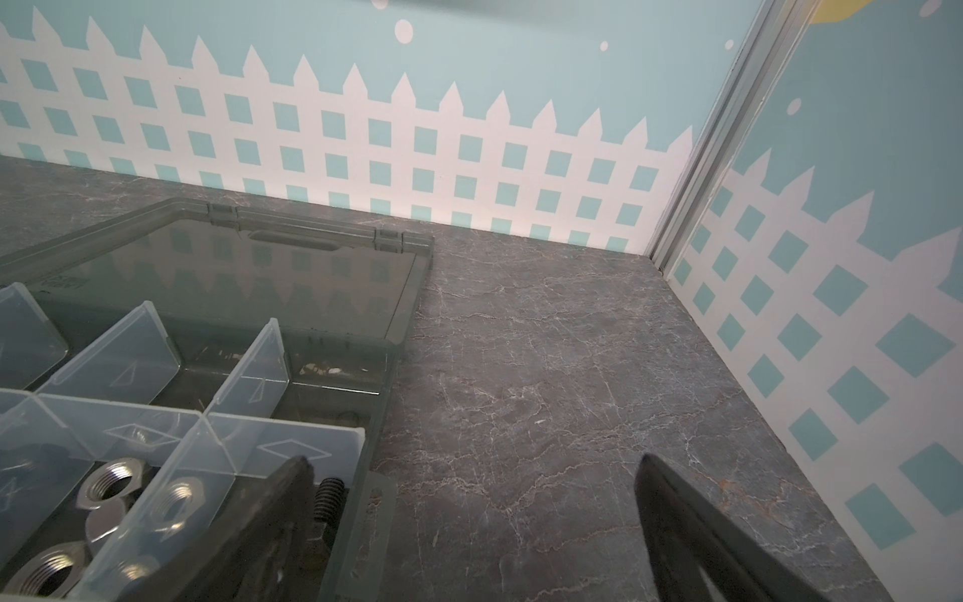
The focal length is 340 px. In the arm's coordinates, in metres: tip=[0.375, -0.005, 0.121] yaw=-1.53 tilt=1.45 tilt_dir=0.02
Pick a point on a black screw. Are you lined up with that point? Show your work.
Black screw: at (329, 500)
Going straight down, the gripper lands: below the picture
Gap right in the picture: about -0.059 m
Gap up in the picture: about 0.036 m
Picture right, in the arm's axes = (cos(yaw), sin(yaw)) = (cos(-1.53), sin(-1.53)) = (0.041, -0.999)
Picture up, in the arm's axes = (-sin(yaw), cos(yaw)) = (0.999, 0.041)
Move = gap right * picture right + gap up * picture up = -0.059 * (0.041, -0.999) + 0.036 * (0.999, 0.041) = (0.034, 0.060) m
New position = tip + move = (0.375, -0.005) + (0.034, 0.060) = (0.409, 0.055) m
Length of the move = sqrt(0.034^2 + 0.060^2) = 0.069 m
Lined up (within 0.02 m)? 0.069 >= 0.02, so no
